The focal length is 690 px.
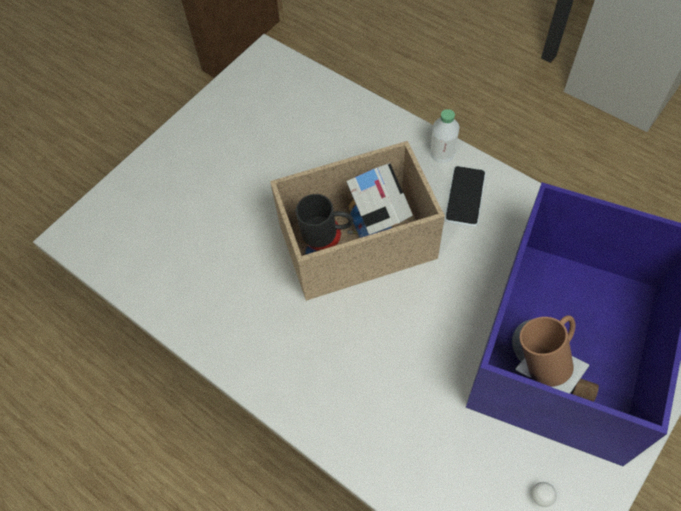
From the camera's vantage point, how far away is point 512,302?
144.1cm

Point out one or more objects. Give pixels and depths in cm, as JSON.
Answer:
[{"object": "mug", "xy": [546, 341], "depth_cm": 123.9}, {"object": "bottle", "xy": [444, 137], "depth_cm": 154.8}, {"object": "cylinder", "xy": [586, 390], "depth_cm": 130.4}, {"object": "phone", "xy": [465, 196], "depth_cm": 157.0}]

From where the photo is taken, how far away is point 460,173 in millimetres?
1602

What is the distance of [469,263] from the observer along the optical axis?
1494 millimetres

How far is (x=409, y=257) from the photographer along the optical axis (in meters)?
1.45

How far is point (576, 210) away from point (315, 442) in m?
0.67

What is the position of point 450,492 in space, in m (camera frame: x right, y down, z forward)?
(0.200, 0.431, 1.262)

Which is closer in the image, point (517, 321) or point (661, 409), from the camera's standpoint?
point (661, 409)

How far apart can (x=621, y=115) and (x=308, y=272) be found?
1.83 meters

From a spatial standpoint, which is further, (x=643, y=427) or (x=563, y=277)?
(x=563, y=277)

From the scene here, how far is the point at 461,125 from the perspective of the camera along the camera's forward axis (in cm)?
271.1

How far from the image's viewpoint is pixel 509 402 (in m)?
1.23

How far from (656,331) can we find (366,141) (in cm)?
76.6

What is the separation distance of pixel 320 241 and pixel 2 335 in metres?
1.50

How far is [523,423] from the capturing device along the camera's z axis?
128.6 centimetres

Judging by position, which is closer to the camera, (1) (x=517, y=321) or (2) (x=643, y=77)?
(1) (x=517, y=321)

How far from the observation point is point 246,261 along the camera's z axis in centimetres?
152.0

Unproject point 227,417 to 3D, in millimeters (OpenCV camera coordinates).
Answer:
(-353, 507, 2173)
